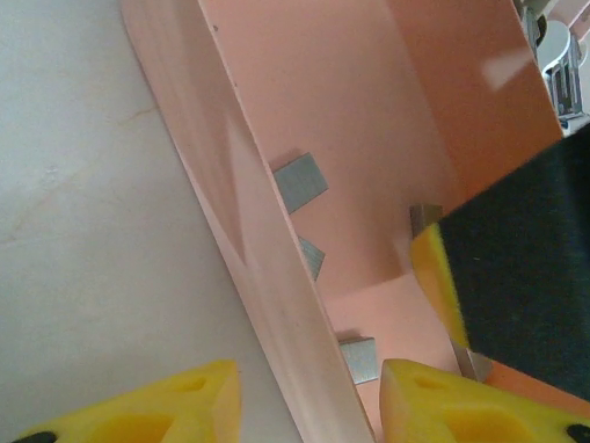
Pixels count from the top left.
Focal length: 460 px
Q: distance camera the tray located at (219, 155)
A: Depth: 9.7 centimetres.
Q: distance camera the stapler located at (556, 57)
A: Depth: 24.7 centimetres.
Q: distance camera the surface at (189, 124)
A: Depth: 10.5 centimetres.
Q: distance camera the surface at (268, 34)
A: Depth: 14.5 centimetres.
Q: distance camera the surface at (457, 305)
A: Depth: 12.1 centimetres.
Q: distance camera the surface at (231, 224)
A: Depth: 10.7 centimetres.
